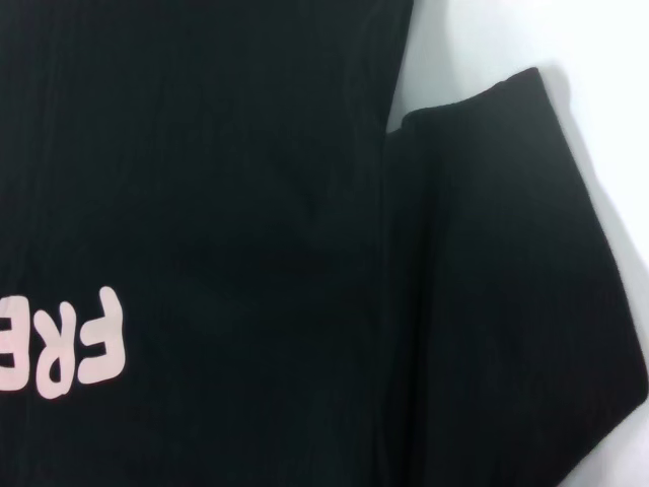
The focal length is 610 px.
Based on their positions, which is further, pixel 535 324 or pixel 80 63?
pixel 80 63

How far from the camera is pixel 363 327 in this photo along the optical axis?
0.774 feet

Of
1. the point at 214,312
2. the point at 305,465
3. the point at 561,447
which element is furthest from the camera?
the point at 214,312

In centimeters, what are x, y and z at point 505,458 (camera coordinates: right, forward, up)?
(5.7, 20.2, -6.9)

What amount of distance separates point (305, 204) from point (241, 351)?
7.0 cm

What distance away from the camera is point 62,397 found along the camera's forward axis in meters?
0.326

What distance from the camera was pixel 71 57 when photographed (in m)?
0.395

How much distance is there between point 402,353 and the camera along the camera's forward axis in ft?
0.739

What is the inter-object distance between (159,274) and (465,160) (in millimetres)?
162

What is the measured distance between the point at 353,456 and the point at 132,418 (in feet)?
0.405

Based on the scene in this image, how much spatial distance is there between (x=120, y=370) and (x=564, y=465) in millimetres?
211

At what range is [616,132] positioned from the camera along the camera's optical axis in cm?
21.1

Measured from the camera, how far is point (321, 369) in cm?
24.3

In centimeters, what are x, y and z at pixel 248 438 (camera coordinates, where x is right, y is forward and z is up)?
(-3.4, 25.6, -8.0)

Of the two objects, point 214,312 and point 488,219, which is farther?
point 214,312

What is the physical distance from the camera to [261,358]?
0.261 metres

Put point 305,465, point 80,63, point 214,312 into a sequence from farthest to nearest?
point 80,63
point 214,312
point 305,465

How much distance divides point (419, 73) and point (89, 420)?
23.1cm

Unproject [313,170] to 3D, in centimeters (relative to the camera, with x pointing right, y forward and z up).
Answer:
(-0.7, 26.6, 3.2)

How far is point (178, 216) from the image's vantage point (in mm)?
309

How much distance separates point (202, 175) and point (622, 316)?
0.656 ft

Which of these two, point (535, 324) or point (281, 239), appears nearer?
point (535, 324)

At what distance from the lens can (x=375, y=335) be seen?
232 millimetres
